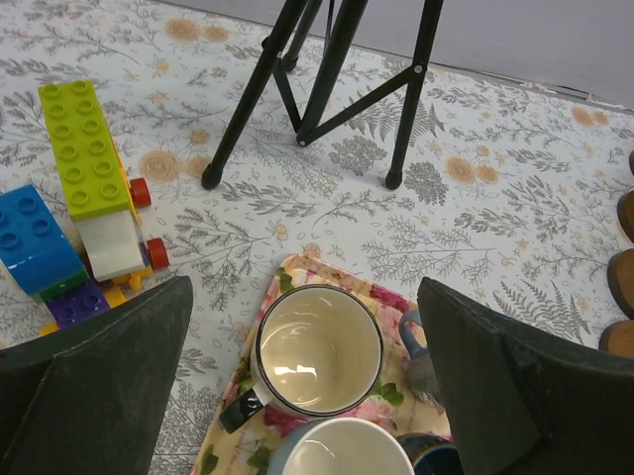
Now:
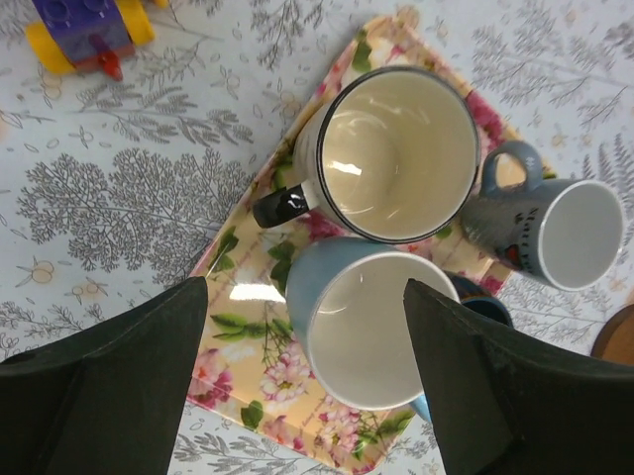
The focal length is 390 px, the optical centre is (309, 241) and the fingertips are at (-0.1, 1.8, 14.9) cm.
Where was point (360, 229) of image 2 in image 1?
[306, 410]
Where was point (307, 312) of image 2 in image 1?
out of view
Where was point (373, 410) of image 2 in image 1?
out of view
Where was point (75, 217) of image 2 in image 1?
out of view
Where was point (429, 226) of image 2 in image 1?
[362, 392]
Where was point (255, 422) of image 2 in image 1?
out of view
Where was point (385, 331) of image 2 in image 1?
out of view
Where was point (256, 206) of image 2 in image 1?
[222, 418]
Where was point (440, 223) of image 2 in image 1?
[369, 387]
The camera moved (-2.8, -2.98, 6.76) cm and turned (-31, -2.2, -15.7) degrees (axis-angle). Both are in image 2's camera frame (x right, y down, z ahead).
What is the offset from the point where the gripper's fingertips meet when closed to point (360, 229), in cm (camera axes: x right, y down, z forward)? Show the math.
Match in image 1: (306, 410)
Lens distortion: small
With the camera's turn undone = (306, 410) rotated by (31, 2.2, 15.7) degrees = (307, 187)
Parallax in x = 307 - 360 = -53 px
Pixels from centre = 307 - 309 = -2 px
Depth = (focal length × move right - pixels from centre × move ahead) / parallax = (390 × (-2.8) - (-2) × 6.76) / (-53) = (-1092 - (-13.52)) / (-53) = -1078.48 / (-53) = 20.3 cm
Right of the camera = (x - centre x) × depth / focal length = (360 - 309) × 20.3 / 390 = 2.7 cm
Down from the camera = (y - centre y) × depth / focal length = (229 - 241) × 20.3 / 390 = -0.6 cm
Offset = (right, down, depth) - fingertips = (2.7, -0.6, 20.3) - (-0.1, 1.8, 14.9) = (2.8, -2.4, 5.4) cm
Between the fingers? no
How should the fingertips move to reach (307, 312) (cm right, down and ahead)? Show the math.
Match in image 1: out of view, so can't triangulate
Depth ≈ 18.3 cm
Right of the camera = (x - centre x) × depth / focal length = (307 - 309) × 18.3 / 390 = -0.1 cm
Down from the camera = (y - centre y) × depth / focal length = (312 - 241) × 18.3 / 390 = 3.3 cm
Offset = (right, down, depth) - fingertips = (-0.1, 3.3, 18.3) - (-0.1, 1.8, 14.9) = (0.0, 1.5, 3.4) cm
Between the fingers? no
